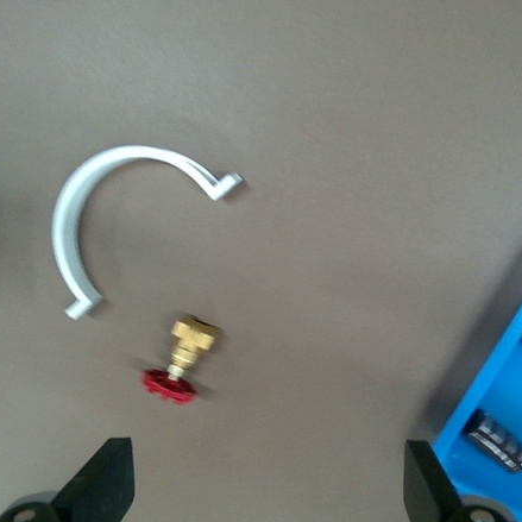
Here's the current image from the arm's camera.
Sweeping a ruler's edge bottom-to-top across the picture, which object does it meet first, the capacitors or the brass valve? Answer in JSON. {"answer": "the capacitors"}
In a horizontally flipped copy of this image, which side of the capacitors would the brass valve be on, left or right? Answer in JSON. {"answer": "right"}
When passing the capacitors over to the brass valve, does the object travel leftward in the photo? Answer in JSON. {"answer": "yes"}
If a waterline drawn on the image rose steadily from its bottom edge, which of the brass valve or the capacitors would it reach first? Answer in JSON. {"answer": "the capacitors"}
